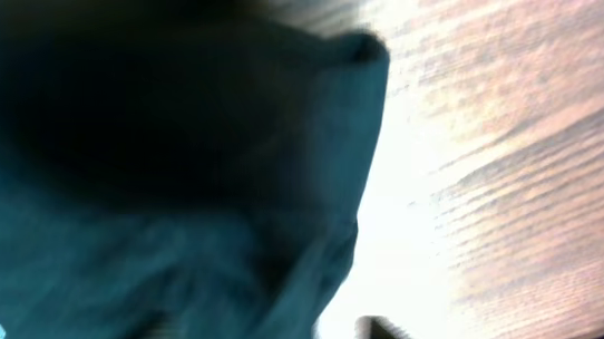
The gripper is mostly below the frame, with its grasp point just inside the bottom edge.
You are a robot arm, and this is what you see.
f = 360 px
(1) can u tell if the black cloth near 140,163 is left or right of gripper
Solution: Left.
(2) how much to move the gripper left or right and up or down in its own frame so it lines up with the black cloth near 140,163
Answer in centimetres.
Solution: 4.9 centimetres to the left and 2.4 centimetres up.
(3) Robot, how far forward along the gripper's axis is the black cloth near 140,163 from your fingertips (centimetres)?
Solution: 6.0 centimetres.
